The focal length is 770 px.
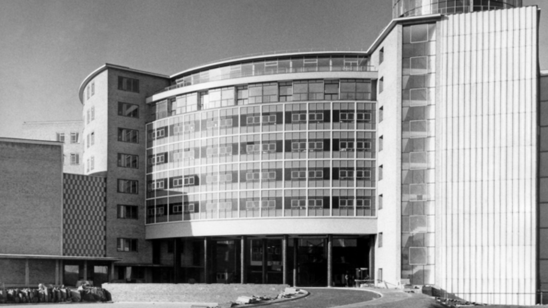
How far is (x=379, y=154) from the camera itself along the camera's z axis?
254 ft

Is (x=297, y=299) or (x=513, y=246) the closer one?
(x=297, y=299)

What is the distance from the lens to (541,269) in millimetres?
73438

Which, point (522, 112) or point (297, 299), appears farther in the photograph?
point (522, 112)

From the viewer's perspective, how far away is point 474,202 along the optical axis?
2687 inches

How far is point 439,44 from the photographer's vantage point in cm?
7081

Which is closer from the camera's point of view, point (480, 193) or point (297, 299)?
point (297, 299)

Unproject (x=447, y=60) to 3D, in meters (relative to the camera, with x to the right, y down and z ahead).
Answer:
(15.76, -8.48, 70.25)

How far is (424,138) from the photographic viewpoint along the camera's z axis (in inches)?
2785

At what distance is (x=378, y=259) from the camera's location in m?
76.2

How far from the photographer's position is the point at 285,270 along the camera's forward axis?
3147 inches

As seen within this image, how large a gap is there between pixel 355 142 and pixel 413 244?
13.8 m

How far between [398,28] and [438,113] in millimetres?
8815

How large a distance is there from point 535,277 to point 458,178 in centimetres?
1060

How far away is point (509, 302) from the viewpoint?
66125 mm

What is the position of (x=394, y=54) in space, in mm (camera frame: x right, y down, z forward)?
(11262, -9387, 72625)

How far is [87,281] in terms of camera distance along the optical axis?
76.8m

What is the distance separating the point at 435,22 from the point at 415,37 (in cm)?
223

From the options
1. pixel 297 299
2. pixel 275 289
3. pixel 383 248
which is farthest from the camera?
pixel 383 248

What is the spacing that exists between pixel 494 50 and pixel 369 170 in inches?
690

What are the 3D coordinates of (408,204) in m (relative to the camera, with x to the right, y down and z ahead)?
(12.25, 4.58, 70.44)

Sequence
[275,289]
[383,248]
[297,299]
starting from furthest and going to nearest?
[383,248] > [275,289] > [297,299]

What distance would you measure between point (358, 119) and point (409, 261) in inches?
660
